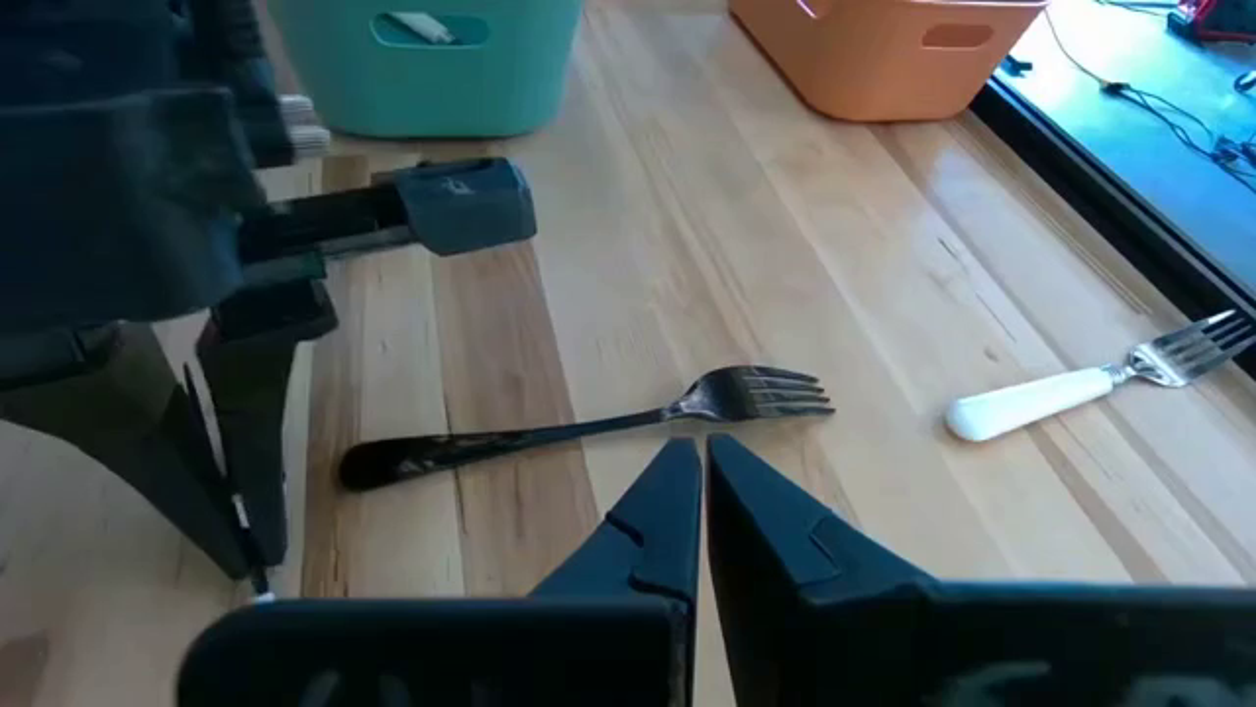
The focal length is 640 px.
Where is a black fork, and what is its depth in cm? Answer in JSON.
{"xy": [587, 427], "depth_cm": 22.4}
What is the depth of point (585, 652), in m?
0.04
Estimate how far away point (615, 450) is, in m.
0.22
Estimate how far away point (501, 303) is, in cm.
25.7
